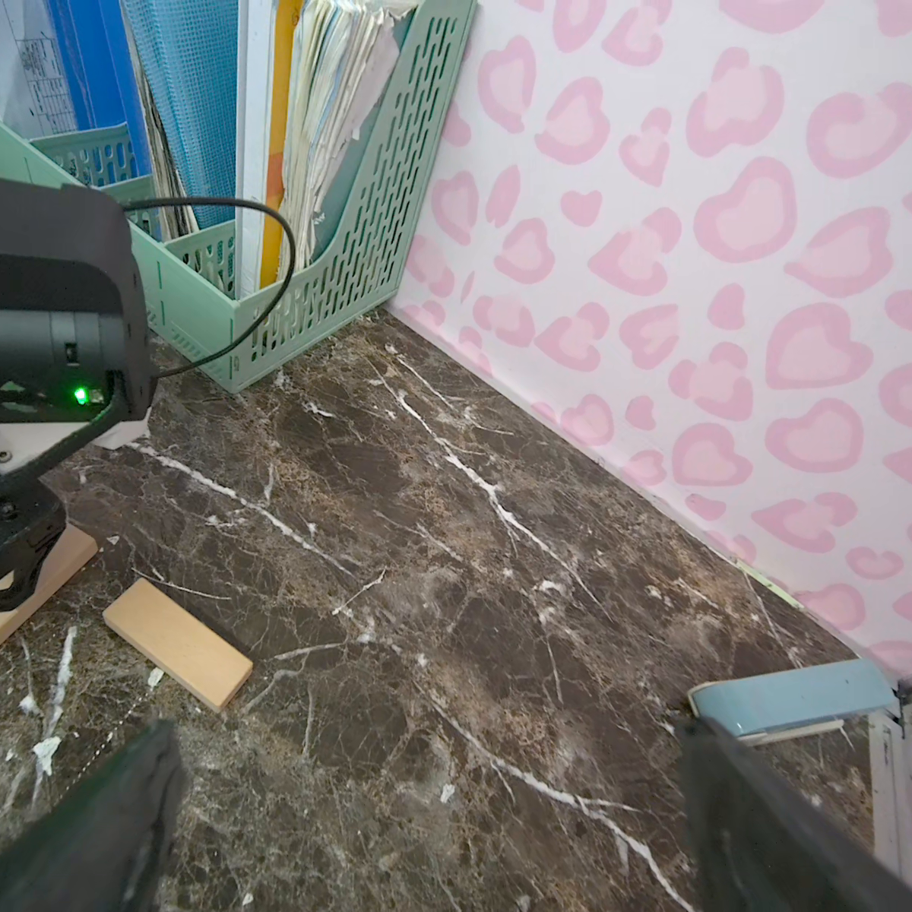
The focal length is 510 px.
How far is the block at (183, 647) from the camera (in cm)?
30.9
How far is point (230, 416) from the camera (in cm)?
43.5
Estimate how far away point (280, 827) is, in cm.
28.2
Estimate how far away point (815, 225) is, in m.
0.39
